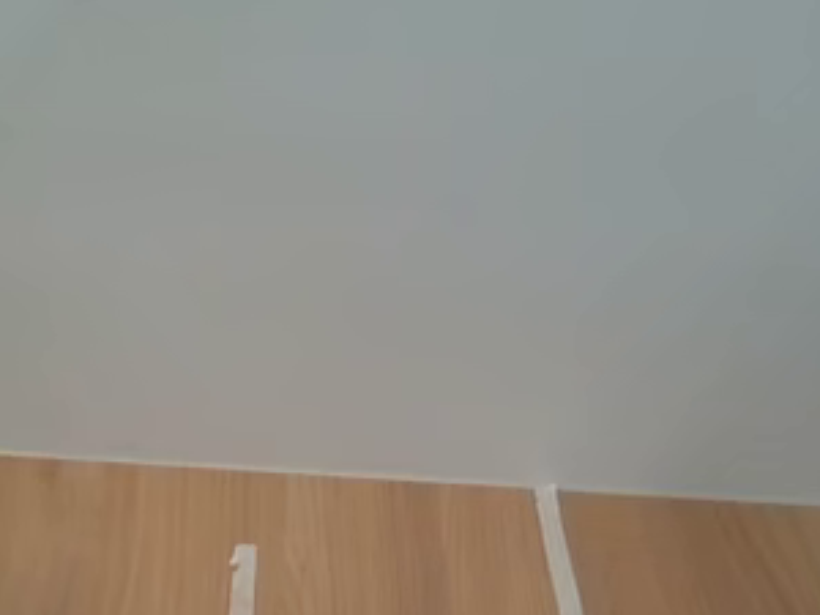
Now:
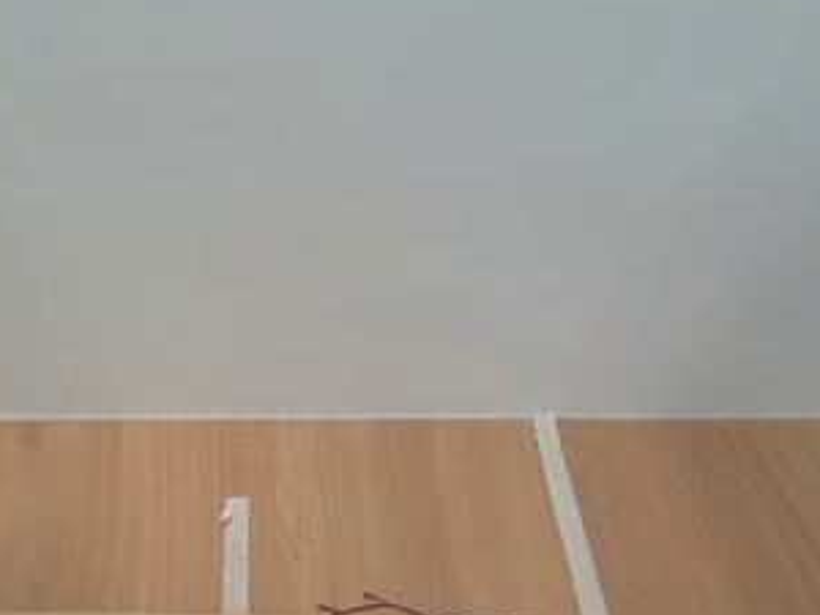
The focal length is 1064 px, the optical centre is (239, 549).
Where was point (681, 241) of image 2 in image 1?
[684, 327]
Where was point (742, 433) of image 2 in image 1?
[735, 514]
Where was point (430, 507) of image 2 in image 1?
[431, 565]
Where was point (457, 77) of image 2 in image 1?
[481, 161]
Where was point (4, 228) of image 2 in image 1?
[41, 272]
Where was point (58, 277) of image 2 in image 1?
[89, 322]
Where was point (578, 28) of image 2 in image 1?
[595, 123]
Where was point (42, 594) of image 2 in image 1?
out of view
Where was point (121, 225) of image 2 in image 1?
[153, 277]
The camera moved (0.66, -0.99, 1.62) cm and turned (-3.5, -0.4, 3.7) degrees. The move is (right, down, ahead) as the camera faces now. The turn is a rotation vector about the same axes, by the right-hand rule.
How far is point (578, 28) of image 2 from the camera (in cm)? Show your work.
In image 1: (595, 123)
Lens distortion: small
Without the rotation = (595, 123) rotated by (3.5, 0.4, -3.7) degrees = (582, 21)
Parallax in y = 21 − 28 = -7 px, too small to triangulate
Depth by eye ≈ 41.6 cm
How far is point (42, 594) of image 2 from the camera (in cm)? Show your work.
In image 1: out of view, so can't triangulate
Depth by eye ≈ 50.0 cm
